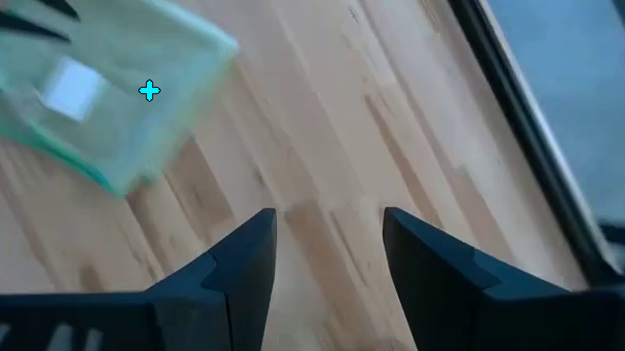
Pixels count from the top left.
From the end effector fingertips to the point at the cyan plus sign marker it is 296 mm.
